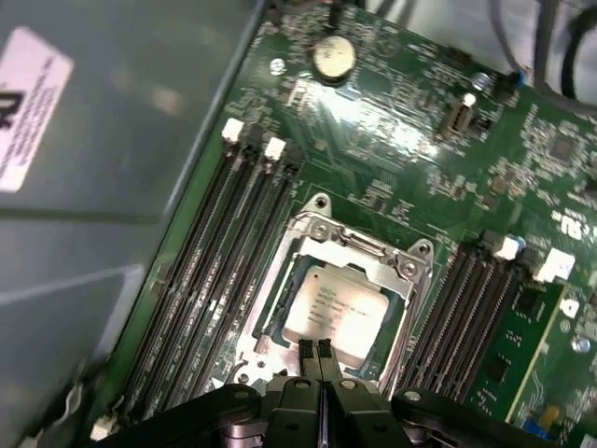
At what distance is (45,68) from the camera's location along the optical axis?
73 mm

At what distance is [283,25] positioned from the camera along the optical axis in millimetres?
183

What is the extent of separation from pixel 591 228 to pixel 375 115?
4.92 inches

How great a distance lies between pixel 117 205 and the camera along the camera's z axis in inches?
4.95

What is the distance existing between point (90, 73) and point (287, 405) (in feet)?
0.320

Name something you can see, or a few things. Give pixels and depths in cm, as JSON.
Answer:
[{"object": "cpu", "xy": [334, 309], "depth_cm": 17.6}, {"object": "green motherboard", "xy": [392, 140], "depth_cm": 18.4}]

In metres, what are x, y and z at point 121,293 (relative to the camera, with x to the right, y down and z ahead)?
(-0.082, 0.029, 0.172)

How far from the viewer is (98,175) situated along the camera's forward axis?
107mm

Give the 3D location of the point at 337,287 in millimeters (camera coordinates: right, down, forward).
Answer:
(19, 27, 176)

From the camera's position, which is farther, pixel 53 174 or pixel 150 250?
pixel 150 250

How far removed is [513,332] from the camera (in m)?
0.170

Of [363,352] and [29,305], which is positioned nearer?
[29,305]

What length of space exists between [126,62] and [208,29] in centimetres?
5.1

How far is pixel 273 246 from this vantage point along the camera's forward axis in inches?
7.17

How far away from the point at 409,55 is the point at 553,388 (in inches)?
7.27

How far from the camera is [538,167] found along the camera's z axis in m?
0.186

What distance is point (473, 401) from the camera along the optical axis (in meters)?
0.176

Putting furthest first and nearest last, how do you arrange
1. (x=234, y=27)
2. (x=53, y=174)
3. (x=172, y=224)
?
1. (x=172, y=224)
2. (x=234, y=27)
3. (x=53, y=174)
